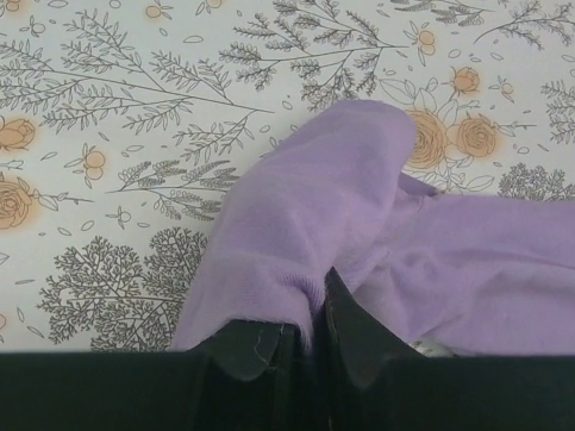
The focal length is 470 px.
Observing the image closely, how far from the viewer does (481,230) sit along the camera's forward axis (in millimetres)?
258

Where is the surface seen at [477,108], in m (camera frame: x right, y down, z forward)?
(0.125, -0.070, 0.299)

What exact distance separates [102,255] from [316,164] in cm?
13.8

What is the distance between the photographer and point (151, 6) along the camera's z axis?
286 mm

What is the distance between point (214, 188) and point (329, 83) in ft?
0.317

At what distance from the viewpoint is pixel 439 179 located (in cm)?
28.6

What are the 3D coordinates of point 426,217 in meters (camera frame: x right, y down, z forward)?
(0.078, 0.001, 0.256)

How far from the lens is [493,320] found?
246 millimetres

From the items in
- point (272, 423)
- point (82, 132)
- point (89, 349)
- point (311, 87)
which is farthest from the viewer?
point (311, 87)

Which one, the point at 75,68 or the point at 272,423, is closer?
the point at 272,423

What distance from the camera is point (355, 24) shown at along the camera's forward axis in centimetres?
30.1

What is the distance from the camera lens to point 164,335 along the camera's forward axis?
25.2 cm

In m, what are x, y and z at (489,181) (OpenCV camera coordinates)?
(0.129, -0.022, 0.290)

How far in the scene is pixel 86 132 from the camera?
0.268 m

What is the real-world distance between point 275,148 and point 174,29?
10.3 cm

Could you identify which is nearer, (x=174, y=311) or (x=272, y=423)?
(x=272, y=423)

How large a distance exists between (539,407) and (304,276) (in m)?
0.090

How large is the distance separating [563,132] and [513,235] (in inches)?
3.86

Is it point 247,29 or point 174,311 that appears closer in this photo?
point 174,311

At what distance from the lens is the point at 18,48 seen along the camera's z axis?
273mm

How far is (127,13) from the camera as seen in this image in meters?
0.284

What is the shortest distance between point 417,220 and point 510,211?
6.1 cm

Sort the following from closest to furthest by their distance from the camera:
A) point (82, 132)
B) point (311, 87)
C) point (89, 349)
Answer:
point (89, 349)
point (82, 132)
point (311, 87)
